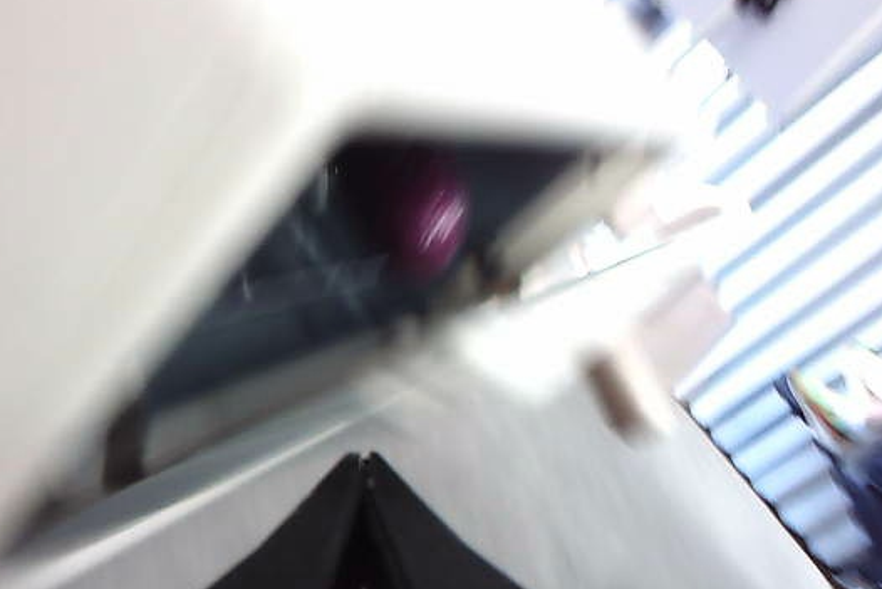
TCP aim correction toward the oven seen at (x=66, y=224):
Left 5 cm, then up 4 cm.
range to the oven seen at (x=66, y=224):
12 cm.
